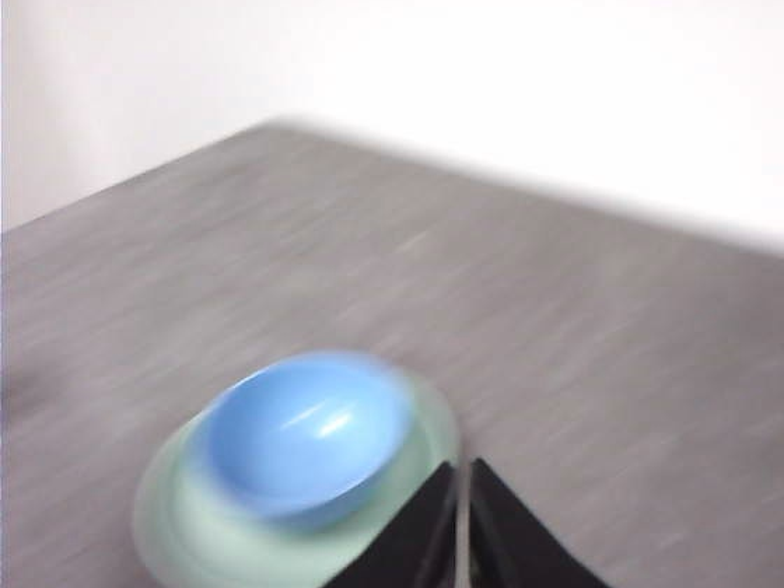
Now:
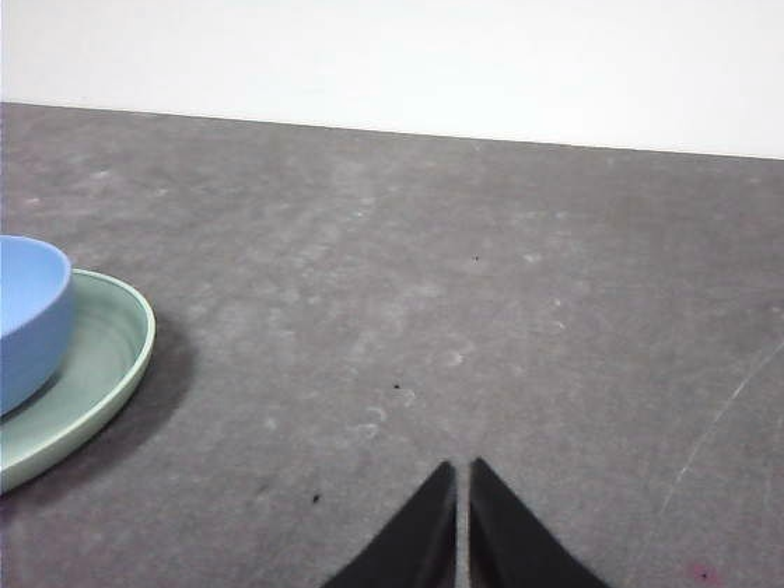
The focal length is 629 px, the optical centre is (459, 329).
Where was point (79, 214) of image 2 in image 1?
[392, 291]
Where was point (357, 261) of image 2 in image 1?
[608, 387]
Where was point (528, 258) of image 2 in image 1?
[770, 416]
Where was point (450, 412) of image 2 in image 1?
[673, 587]
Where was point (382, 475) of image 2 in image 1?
out of view
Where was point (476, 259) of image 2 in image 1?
[718, 407]
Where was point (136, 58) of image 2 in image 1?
[441, 124]
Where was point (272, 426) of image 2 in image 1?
hidden
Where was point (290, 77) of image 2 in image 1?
[569, 157]
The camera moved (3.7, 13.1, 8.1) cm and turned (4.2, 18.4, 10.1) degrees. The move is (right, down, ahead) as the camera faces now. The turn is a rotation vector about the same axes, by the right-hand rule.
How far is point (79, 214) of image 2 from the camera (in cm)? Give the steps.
Match in image 1: (392, 291)
Lens distortion: small
Corrected for the turn = (392, 291) rotated by (-4.2, -18.4, -10.1) degrees = (172, 368)
Parallax in y = 368 - 214 = 154 px
Pixels from centre = 368 - 329 = 39 px
Depth = (focal length × move down - pixels from centre × move ahead) / parallax = (629 × 13.1 - 39 × 8.1) / 154 = (8239.9 - 315.9) / 154 = 7924 / 154 = 51.5 cm
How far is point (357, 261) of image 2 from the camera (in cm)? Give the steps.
Match in image 1: (608, 387)
Lens distortion: small
Corrected for the turn = (608, 387) rotated by (-4.2, -18.4, -10.1) degrees = (416, 423)
Parallax in y = 423 - 261 = 162 px
Pixels from centre = 423 - 329 = 94 px
Depth = (focal length × move down - pixels from centre × move ahead) / parallax = (629 × 13.1 - 94 × 8.1) / 162 = (8239.9 - 761.4) / 162 = 7478.5 / 162 = 46.2 cm
